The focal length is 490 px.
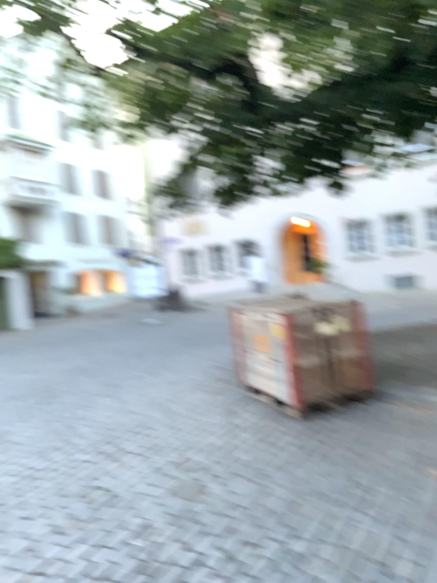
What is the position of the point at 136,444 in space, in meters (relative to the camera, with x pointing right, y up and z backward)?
(-0.67, -1.32, -4.06)

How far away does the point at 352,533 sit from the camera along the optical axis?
2443mm

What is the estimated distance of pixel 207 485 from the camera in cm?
318

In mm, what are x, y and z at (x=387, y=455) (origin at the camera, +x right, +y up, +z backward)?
(1176, -1182, -3400)

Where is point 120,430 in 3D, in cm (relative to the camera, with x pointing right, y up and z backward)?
(-87, -130, -439)

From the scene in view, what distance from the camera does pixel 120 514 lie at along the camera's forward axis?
293 cm

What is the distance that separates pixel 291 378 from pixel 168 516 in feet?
6.47

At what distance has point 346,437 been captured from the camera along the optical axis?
3814mm

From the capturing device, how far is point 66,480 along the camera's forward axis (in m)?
3.50

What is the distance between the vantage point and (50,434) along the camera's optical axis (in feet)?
14.4

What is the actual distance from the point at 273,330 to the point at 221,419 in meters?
0.95

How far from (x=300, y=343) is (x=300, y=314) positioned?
296 millimetres

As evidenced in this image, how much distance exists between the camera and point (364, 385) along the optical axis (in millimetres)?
4367

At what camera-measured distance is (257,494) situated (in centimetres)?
298

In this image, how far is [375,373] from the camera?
14.6 feet

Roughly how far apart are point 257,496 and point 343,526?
60 cm

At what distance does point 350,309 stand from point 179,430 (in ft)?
6.12
